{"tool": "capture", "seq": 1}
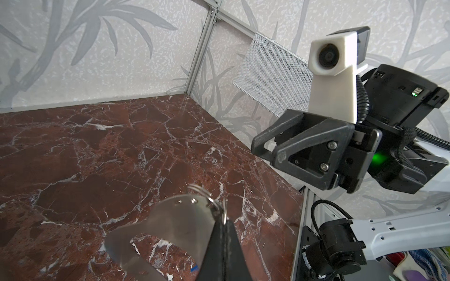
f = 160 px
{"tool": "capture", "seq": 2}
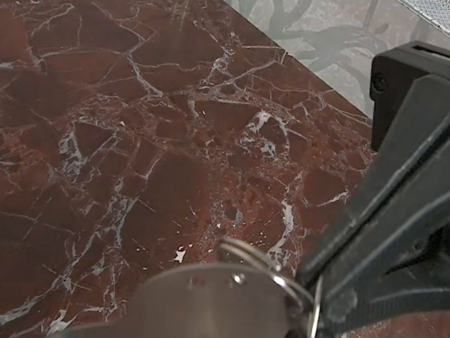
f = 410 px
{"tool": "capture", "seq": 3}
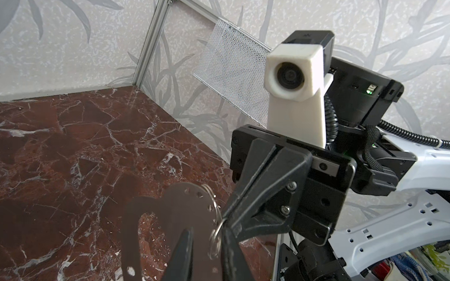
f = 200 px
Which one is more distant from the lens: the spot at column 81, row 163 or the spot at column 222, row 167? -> the spot at column 222, row 167
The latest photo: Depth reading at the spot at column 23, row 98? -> 42.8 centimetres
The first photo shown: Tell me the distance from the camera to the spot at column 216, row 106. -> 81.9 centimetres
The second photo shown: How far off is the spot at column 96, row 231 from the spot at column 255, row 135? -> 22.6 centimetres
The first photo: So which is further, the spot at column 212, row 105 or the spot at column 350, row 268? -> the spot at column 212, row 105
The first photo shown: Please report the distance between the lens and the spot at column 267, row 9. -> 58.9 centimetres
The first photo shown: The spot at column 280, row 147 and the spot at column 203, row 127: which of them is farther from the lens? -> the spot at column 203, row 127
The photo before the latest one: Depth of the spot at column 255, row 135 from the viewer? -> 54.7 centimetres
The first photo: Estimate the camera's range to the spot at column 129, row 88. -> 60.0 centimetres
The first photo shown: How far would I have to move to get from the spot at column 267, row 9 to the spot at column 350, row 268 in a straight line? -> 76.8 centimetres
